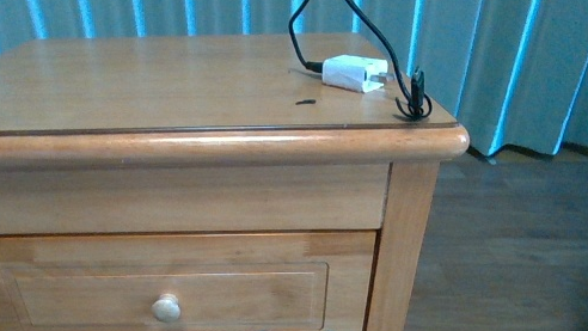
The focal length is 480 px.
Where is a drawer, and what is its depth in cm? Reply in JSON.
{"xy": [47, 295], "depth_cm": 44.5}
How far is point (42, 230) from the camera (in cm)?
40.5
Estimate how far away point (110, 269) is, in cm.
42.6
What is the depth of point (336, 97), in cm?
41.2
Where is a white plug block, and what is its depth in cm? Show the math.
Position in the image: (349, 72)
Opposite edges: (323, 70), (379, 76)
Span in pixels = √((379 - 323)² + (76 - 70)²) = 56 px
Real span ≈ 5.3 cm
Depth = focal length × real span / span in pixels = 480 × 5.3 / 56 = 45.4 cm
